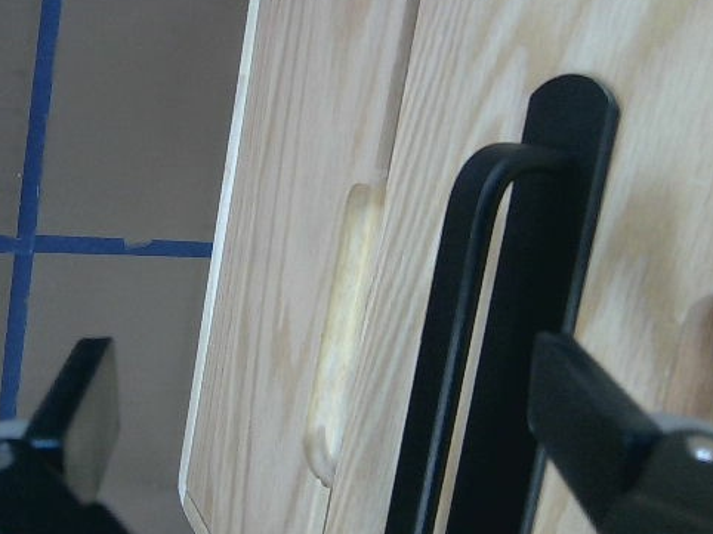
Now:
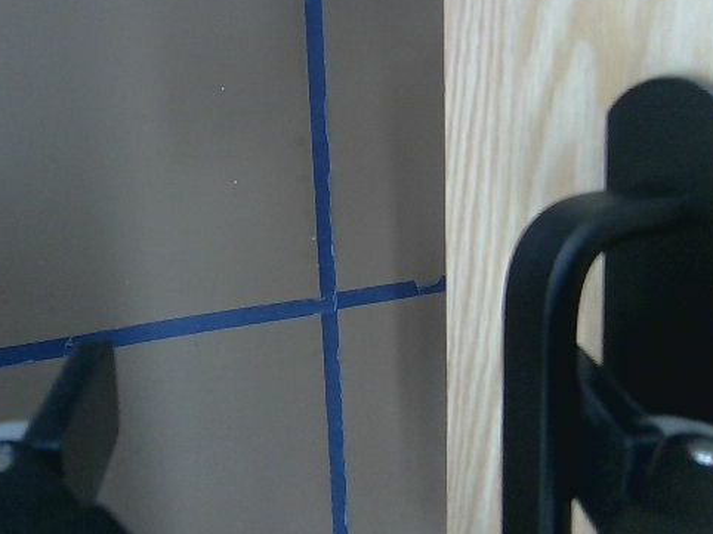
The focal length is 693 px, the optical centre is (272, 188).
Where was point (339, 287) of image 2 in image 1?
[39, 230]
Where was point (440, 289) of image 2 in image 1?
[148, 253]
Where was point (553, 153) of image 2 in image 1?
moved
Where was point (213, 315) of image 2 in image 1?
out of view
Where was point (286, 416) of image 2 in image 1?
out of view
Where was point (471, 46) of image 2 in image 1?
moved
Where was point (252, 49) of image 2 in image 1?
out of view
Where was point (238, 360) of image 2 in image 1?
out of view
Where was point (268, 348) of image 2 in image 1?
out of view
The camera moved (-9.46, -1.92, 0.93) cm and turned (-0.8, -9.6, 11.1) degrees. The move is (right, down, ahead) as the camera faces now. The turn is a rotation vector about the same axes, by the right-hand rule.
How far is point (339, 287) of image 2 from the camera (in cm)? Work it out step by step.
Same point in image 1: (39, 230)
Lens distortion: small
Corrected for the turn = (39, 230) rotated by (0.8, 9.6, -11.1) degrees = (173, 250)
Shift in x = 173 - 339 = -166 px
Pixels from centre = 173 - 272 = -99 px
Depth = (focal length · move right - pixels from centre · move ahead) / shift = (693 · (-9.46) - (-99) · 0.93) / (-166) = (-6555.78 - (-92.07)) / (-166) = -6463.71 / (-166) = 38.9 cm
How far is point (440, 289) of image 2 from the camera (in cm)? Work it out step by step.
Same point in image 1: (148, 253)
Lens distortion: small
Corrected for the turn = (148, 253) rotated by (0.8, 9.6, -11.1) degrees = (278, 254)
Shift in x = 278 - 440 = -162 px
Pixels from centre = 278 - 272 = 6 px
Depth = (focal length · move right - pixels from centre · move ahead) / shift = (693 · (-9.46) - 6 · 0.93) / (-162) = (-6555.78 - 5.58) / (-162) = -6561.36 / (-162) = 40.5 cm
